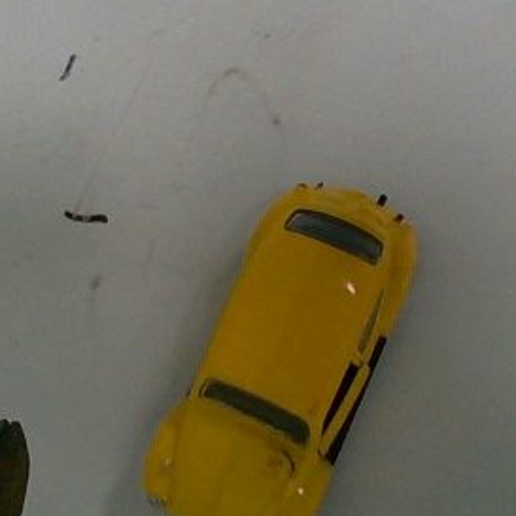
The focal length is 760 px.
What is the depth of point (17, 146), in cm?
23.6
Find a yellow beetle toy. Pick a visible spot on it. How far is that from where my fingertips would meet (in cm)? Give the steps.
Where the fingertips would meet: at (316, 427), depth ≈ 10.2 cm
Yellow beetle toy: at (288, 367), depth ≈ 17.4 cm
Ahead = object depth - fingertip depth = 17.4 - 10.2 = 7.2 cm
Right of the fingertips ≈ 0.0 cm
Down from the fingertips ≈ 0.1 cm
Distance = sqrt(ahead^2 + right^2 + down^2) = sqrt(7.2^2 + 0.0^2 + 0.1^2) = 7.2 cm
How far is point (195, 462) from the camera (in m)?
0.18
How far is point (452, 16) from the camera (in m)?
0.23
